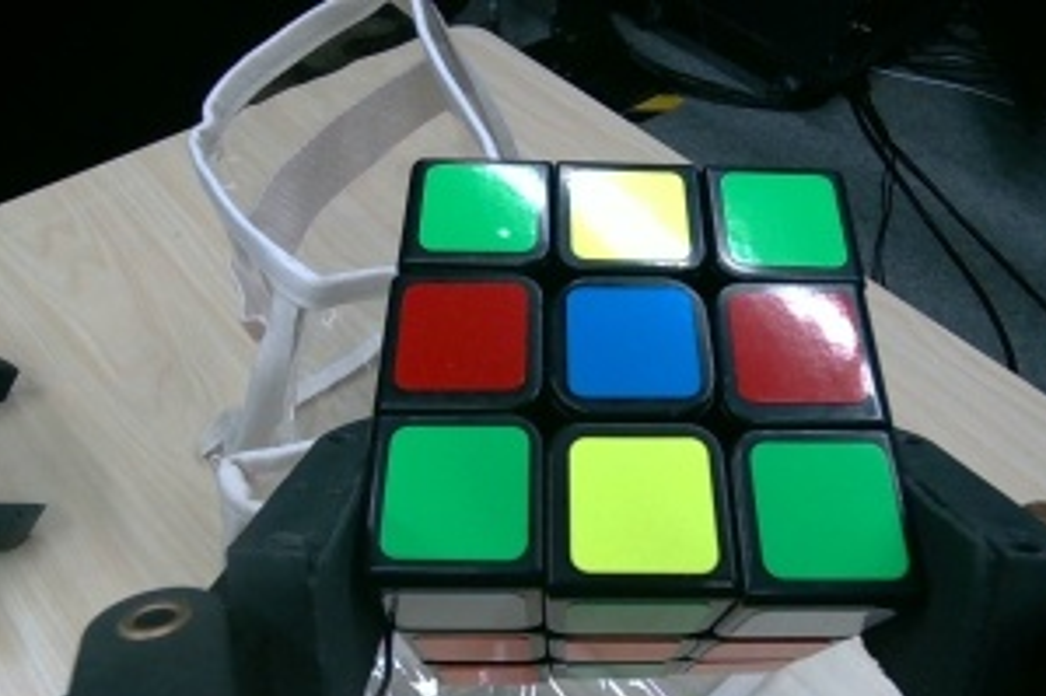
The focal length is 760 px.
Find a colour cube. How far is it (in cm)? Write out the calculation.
Position in the image: (638, 522)
Edge pixels: (376, 419), (886, 419)
Size in pixels = 886 - 376 = 510 px
True size ≈ 5.4 cm
Distance from the camera = focal length × true size / size in pixels = 760 × 5.4 / 510 = 8.0 cm
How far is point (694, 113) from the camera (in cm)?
159.8
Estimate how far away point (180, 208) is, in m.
0.462
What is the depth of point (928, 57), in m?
1.733
